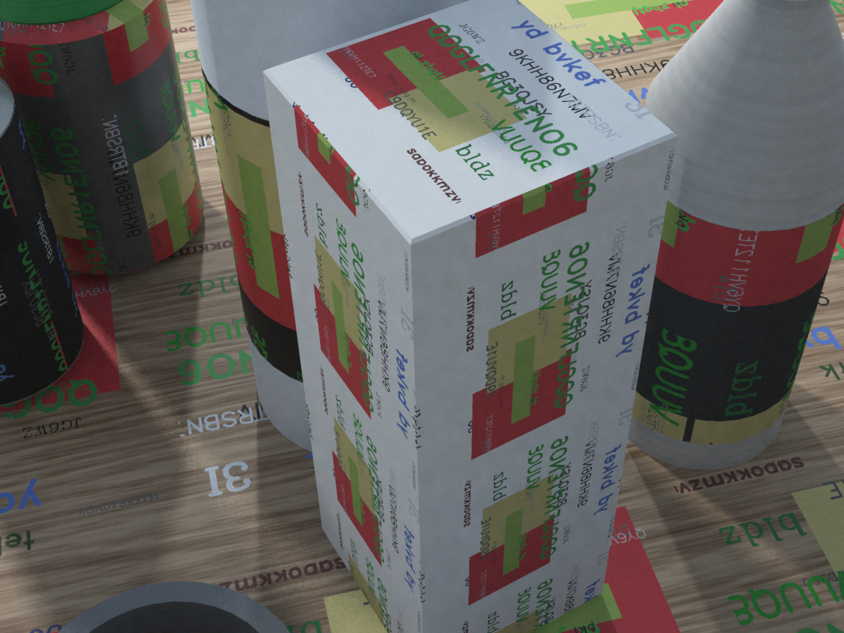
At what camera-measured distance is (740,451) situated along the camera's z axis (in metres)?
0.458

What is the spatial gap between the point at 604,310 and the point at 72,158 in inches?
10.06

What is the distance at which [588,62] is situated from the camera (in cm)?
30.4

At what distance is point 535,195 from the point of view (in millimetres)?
273

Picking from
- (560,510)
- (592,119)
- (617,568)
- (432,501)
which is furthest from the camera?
(617,568)

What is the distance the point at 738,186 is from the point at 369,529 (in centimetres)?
15.2

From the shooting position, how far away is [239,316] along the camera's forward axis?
0.521m

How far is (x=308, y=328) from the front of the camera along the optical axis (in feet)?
1.178

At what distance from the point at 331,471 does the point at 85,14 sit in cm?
18.8

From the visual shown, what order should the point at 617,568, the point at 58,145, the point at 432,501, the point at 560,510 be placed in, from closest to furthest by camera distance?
the point at 432,501 < the point at 560,510 < the point at 617,568 < the point at 58,145

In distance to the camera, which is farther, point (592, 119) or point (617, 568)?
point (617, 568)

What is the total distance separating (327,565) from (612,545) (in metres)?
0.100

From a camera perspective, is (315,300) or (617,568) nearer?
(315,300)

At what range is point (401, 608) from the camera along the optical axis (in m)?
0.388

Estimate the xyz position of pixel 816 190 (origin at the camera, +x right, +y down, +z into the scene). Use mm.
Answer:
(116, -37, 369)

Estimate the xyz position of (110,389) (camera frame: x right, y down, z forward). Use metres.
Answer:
(-0.123, 0.029, 0.495)

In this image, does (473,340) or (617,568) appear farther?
(617,568)

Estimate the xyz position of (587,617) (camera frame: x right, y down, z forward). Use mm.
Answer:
(56, 101, 422)

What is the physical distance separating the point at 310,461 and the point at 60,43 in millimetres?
177

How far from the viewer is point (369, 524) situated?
384 mm

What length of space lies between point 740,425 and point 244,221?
7.45 inches

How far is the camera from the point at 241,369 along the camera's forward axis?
50.1 centimetres

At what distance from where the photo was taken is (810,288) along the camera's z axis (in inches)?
15.98
